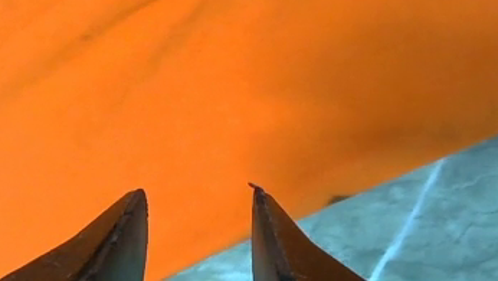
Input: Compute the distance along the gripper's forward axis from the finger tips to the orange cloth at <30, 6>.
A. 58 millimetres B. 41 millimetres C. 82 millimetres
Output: C. 82 millimetres
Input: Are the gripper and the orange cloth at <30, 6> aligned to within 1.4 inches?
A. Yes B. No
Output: B. No
